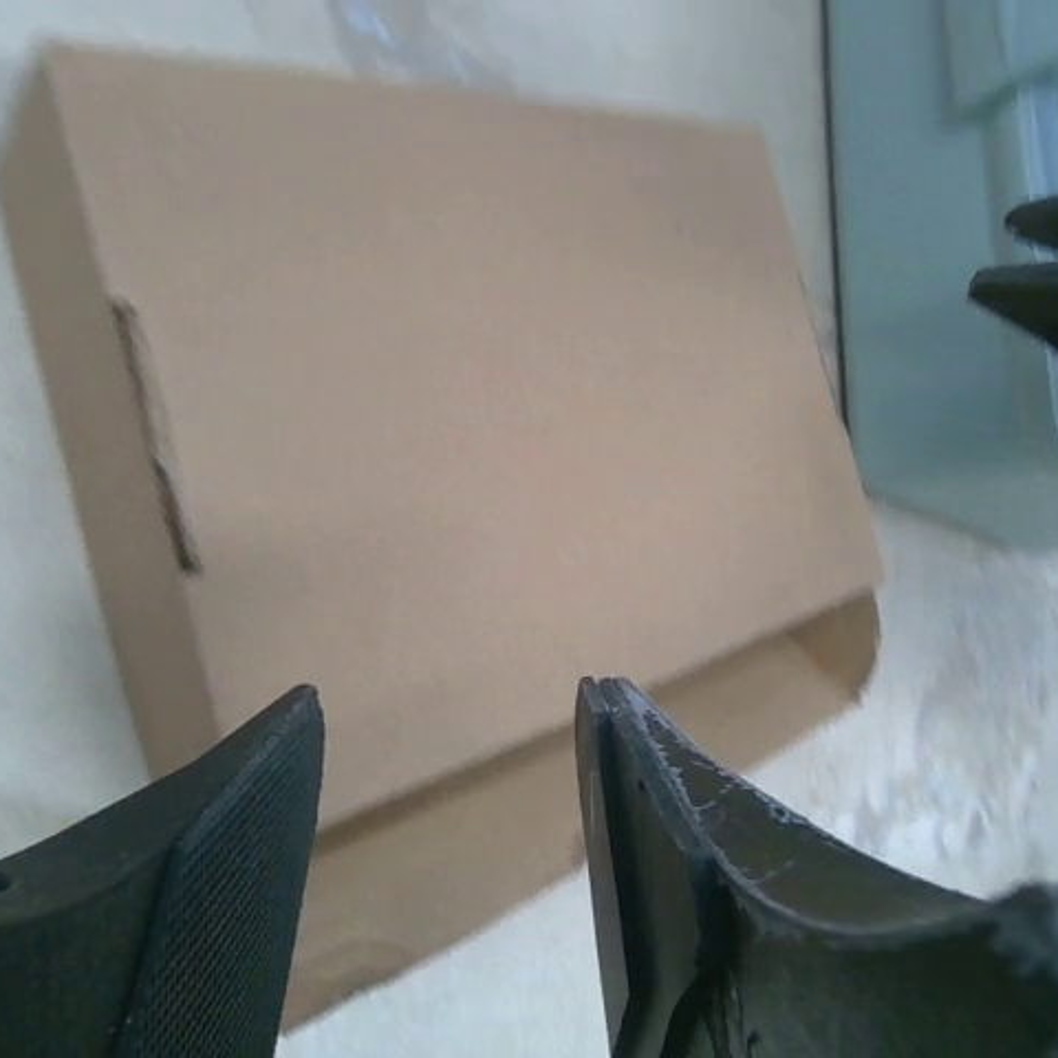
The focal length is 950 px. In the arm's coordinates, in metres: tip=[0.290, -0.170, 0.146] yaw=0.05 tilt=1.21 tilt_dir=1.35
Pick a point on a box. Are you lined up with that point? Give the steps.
Box: pixel (457, 450)
Going straight down, the gripper lands at: (189, 738)
Gap right in the picture ≈ 0.043 m
Gap up in the picture ≈ 0.072 m
Picture right, in the arm's axes = (cos(yaw), sin(yaw)) = (cos(0.05), sin(0.05)) = (0.999, 0.050)
Picture up, in the arm's axes = (-sin(yaw), cos(yaw)) = (-0.050, 0.999)
Move = gap right × picture right + gap up × picture up = 0.043 × (0.999, 0.050) + 0.072 × (-0.050, 0.999) = (0.039, 0.074) m
Goal = tip + move = (0.290, -0.170) + (0.039, 0.074) = (0.329, -0.096) m
Distance to move = √(0.039² + 0.074²) = 0.084 m
Lined up (within 0.02 m)? 0.084 ≥ 0.02, so no
